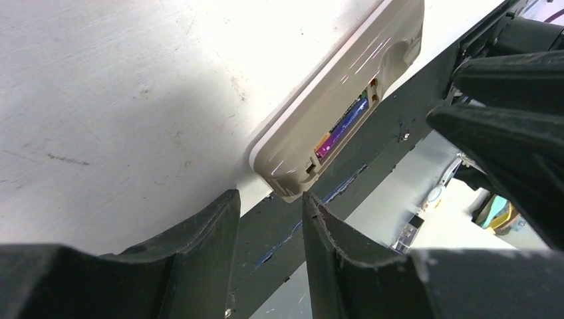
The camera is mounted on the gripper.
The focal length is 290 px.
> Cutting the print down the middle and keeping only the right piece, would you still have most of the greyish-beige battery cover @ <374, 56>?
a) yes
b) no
a
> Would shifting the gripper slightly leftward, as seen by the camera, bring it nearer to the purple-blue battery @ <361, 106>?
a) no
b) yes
a
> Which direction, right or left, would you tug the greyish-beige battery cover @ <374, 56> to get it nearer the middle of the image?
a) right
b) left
b
